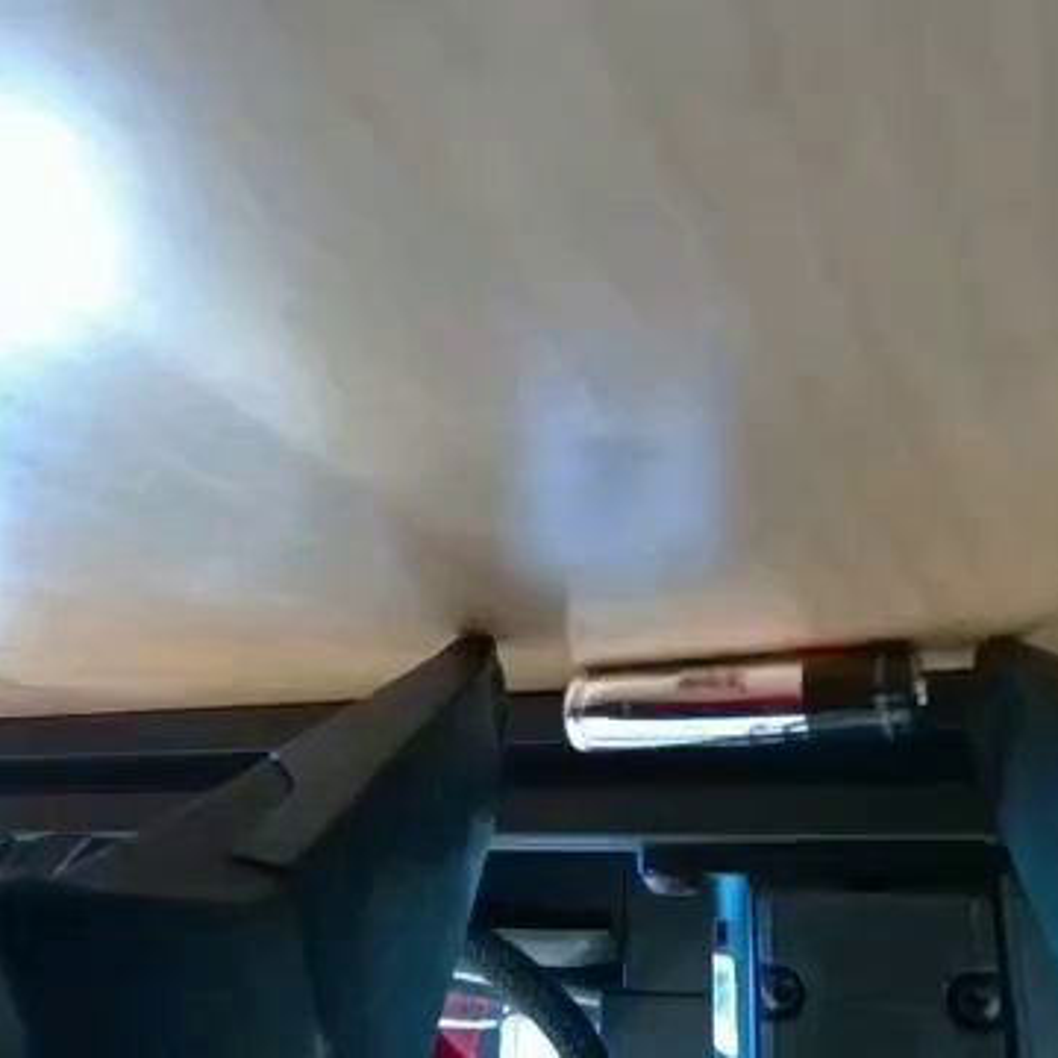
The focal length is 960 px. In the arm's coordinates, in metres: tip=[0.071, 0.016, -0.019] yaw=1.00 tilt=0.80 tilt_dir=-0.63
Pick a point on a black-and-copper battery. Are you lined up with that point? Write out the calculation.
Black-and-copper battery: at (847, 692)
Going straight down, the gripper lands at: (743, 690)
Error right in the picture ≈ 0.012 m
Error up in the picture ≈ 0.002 m
Picture right, in the arm's axes = (cos(yaw), sin(yaw)) = (cos(1.00), sin(1.00)) = (0.540, 0.841)
Picture up, in the arm's axes = (-sin(yaw), cos(yaw)) = (-0.841, 0.540)
Move = error right · picture right + error up · picture up = 0.012 · (0.540, 0.841) + 0.002 · (-0.841, 0.540) = (0.005, 0.011) m
Target = tip + move = (0.071, 0.016) + (0.005, 0.011) = (0.076, 0.027) m
Distance to move = √(0.005² + 0.011²) = 0.012 m
Lined up (within 0.02 m)? 0.012 < 0.02, so yes
